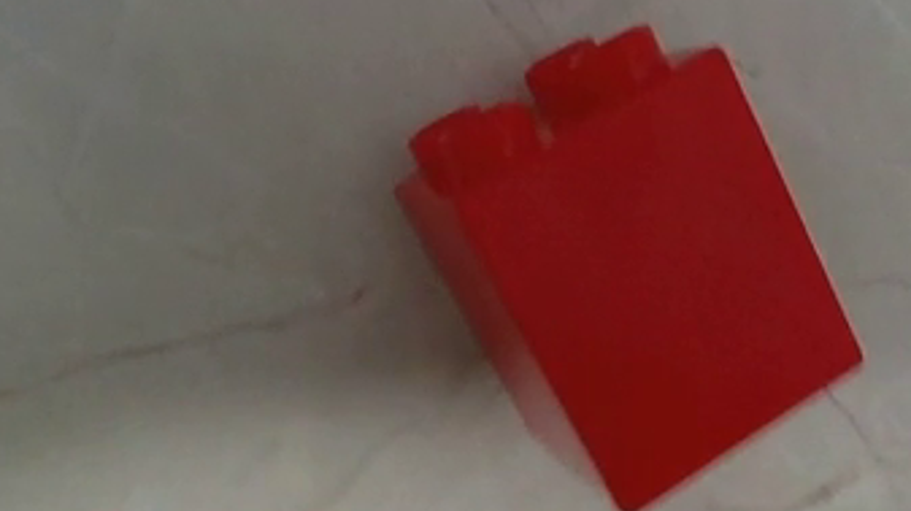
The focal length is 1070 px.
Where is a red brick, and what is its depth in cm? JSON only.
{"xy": [631, 279], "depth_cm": 10.6}
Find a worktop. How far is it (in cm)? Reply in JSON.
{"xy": [25, 77], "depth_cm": 11.8}
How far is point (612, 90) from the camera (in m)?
0.11
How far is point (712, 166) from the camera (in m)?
0.11
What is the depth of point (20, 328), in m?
0.12
